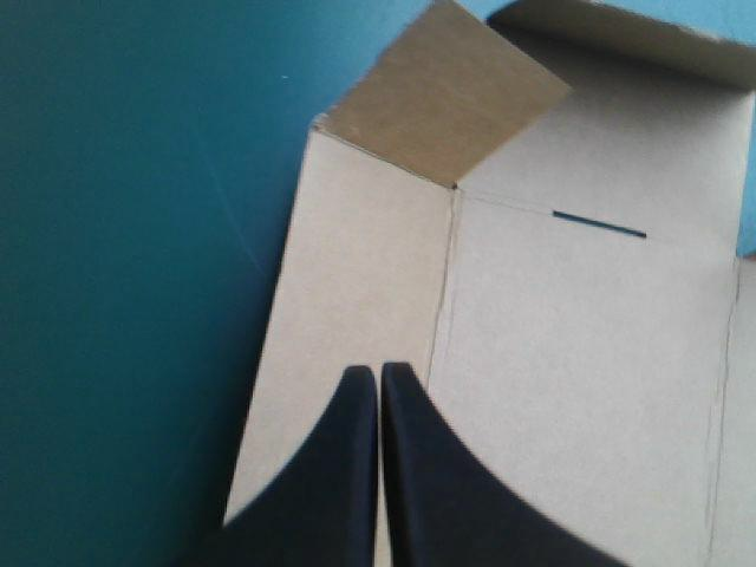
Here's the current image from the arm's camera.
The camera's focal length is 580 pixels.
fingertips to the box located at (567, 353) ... 234 mm
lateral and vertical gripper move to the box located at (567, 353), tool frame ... 108 mm to the right and 96 mm down
